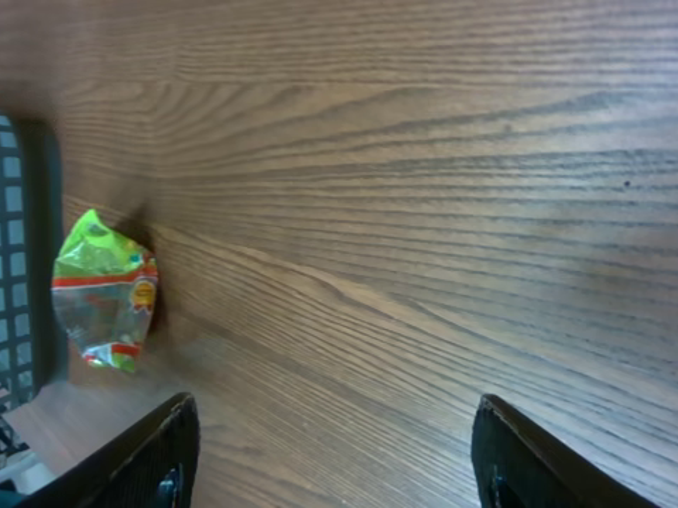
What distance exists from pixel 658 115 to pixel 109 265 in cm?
40.8

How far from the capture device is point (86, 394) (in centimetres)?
55.9

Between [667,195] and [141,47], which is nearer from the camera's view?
[667,195]

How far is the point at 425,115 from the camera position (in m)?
0.250

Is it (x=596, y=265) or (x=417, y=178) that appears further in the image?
(x=417, y=178)

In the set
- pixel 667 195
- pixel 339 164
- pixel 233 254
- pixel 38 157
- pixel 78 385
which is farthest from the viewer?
pixel 78 385

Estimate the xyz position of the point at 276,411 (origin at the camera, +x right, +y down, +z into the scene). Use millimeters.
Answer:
(-49, 122, 355)

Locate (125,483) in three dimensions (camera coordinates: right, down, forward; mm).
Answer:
(-30, 32, 64)

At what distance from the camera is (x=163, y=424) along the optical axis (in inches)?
3.06

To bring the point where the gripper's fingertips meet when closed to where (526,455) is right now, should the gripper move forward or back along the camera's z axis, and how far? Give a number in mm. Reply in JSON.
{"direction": "back", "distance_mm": 26}

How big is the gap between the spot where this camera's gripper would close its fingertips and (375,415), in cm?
21.8

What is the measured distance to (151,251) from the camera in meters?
0.427

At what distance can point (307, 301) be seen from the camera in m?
0.320

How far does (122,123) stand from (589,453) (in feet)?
1.460

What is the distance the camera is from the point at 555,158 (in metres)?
0.215

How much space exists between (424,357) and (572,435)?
84 millimetres

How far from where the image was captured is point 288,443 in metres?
0.353

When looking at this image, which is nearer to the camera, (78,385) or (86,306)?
(86,306)

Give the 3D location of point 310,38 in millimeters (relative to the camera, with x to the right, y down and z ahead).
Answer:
(-18, -136, 288)

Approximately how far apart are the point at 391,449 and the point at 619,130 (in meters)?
0.222

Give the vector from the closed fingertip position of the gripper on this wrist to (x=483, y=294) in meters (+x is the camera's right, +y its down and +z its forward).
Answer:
(0.078, -0.013, 0.150)

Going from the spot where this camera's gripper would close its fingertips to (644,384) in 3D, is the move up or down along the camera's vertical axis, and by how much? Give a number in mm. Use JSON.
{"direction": "down", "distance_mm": 24}

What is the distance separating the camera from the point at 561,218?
0.217 metres

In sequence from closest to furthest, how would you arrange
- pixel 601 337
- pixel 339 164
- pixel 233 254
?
pixel 601 337 → pixel 339 164 → pixel 233 254

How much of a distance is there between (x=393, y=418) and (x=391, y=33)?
23.1cm

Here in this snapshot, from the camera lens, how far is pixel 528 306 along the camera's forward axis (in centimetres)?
23.2

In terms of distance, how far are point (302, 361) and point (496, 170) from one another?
0.618ft
